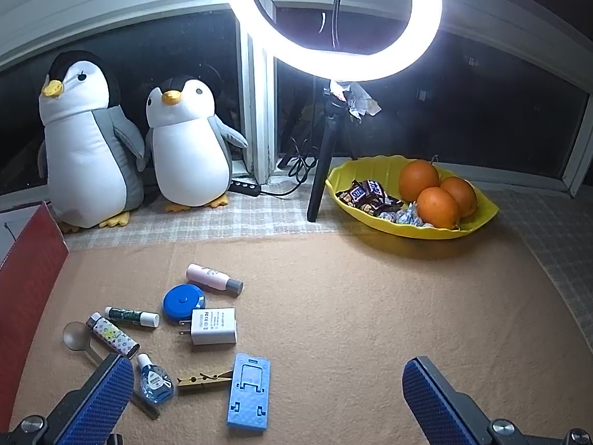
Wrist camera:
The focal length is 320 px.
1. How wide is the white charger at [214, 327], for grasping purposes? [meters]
Around 0.049 m, I'd say.
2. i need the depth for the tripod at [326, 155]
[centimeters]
Around 45.3 cm.
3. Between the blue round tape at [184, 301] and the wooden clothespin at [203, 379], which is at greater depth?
The blue round tape, I'd say.
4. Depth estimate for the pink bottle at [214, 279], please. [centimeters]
Somewhere near 38.6 cm.
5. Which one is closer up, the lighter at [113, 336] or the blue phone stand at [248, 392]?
The blue phone stand, by the look of it.
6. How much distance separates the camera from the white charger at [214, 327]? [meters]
It's about 0.329 m away.
